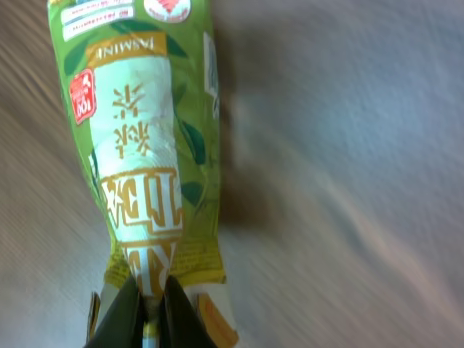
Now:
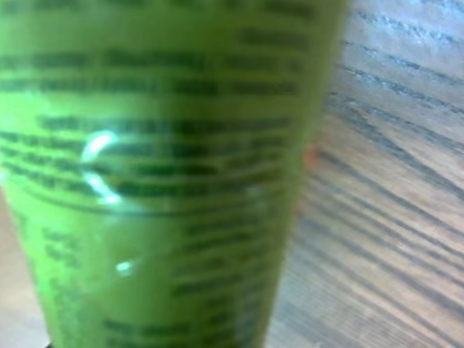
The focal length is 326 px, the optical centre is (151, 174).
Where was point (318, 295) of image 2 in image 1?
out of view
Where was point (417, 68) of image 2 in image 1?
out of view
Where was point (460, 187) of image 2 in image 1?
out of view
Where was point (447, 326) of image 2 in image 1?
out of view
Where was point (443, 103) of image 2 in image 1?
out of view
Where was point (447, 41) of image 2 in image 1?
out of view
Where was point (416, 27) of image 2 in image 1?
out of view
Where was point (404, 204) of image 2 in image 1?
out of view
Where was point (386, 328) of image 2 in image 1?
out of view
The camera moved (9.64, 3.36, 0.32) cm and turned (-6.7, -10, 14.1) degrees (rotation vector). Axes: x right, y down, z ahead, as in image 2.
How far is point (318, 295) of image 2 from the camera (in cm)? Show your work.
Match in image 1: out of view, so can't triangulate
Estimated depth ≈ 12.3 cm
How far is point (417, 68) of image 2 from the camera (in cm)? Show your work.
Match in image 1: out of view, so can't triangulate
Estimated depth ≈ 8.8 cm
